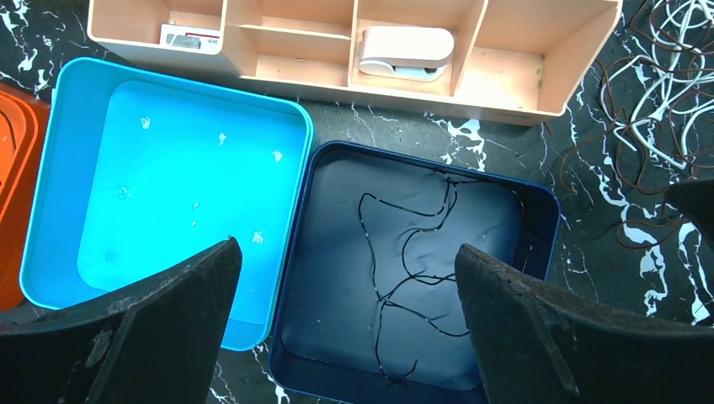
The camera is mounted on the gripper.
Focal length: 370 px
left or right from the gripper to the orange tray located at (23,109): Left.
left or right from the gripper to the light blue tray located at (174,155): Left.
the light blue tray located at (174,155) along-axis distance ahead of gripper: 149mm.
